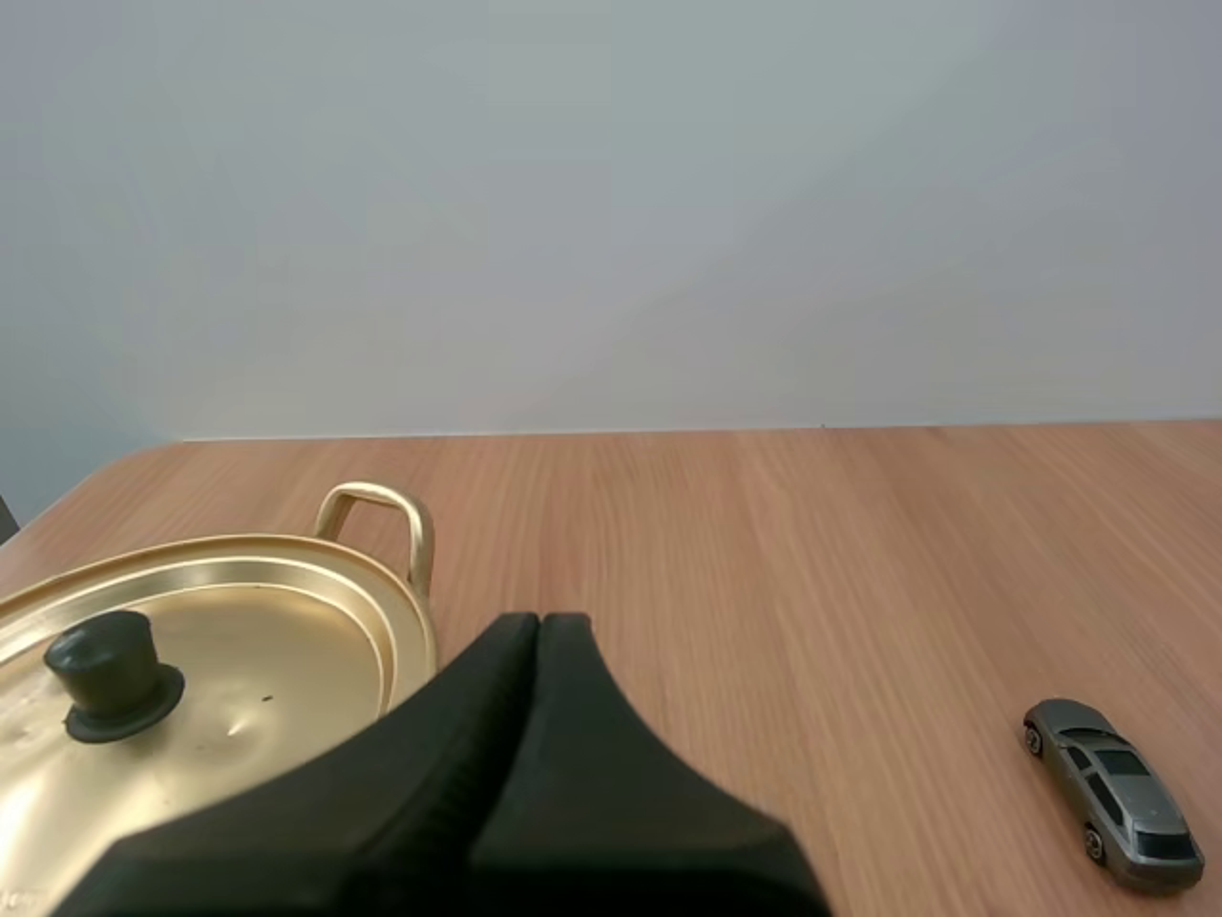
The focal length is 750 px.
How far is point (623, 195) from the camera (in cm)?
43.3
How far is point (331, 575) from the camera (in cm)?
25.9
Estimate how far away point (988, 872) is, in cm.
23.2
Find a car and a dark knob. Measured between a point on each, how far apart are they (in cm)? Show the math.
Car: pixel (1117, 791), depth ≈ 23.0 cm
Dark knob: pixel (113, 669), depth ≈ 18.9 cm
Difference across the image ≈ 29.1 cm
Depth difference = 23.0 − 18.9 = 4.1 cm
Distance = √(difference across the image² + depth difference²) = √(29.1² + 4.1²) = 29.4 cm
